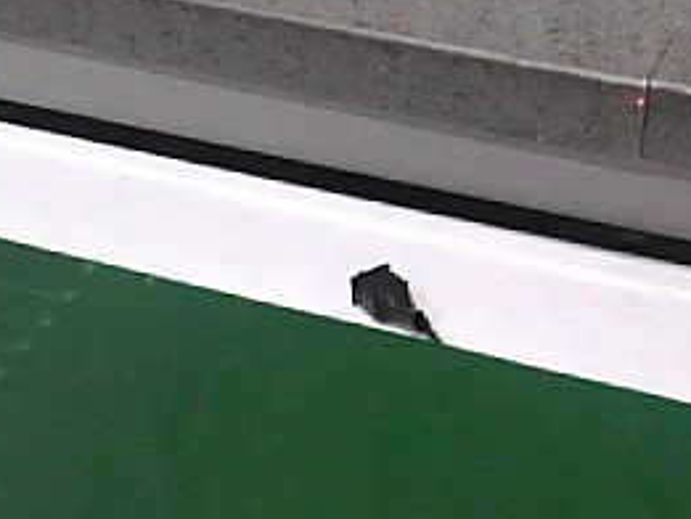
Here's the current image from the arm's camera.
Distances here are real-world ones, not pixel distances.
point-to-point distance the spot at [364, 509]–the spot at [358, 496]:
0.6 cm
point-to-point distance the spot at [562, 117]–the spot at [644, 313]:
9.5 cm
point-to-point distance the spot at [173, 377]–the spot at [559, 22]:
26.2 cm
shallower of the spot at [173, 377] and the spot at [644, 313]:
the spot at [173, 377]
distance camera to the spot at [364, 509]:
39.8 cm
